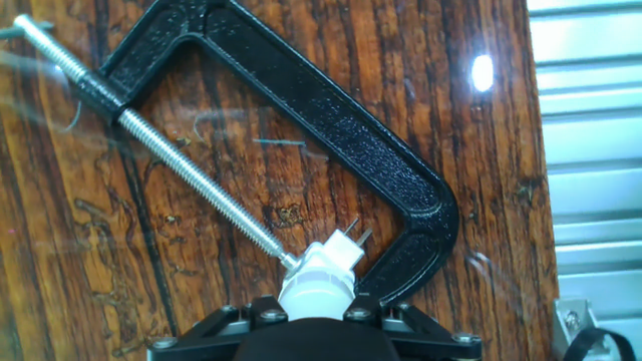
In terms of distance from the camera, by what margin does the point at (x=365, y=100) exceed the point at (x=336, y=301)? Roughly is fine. 13 centimeters.
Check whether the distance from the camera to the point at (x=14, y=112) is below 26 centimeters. Nope.
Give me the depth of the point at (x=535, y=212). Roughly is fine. 36 centimeters.
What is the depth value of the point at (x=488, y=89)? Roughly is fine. 35 centimeters.
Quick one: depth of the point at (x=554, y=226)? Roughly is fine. 36 centimeters.
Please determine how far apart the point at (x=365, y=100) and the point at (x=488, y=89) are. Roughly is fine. 9 centimeters.
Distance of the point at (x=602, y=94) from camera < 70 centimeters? Yep.
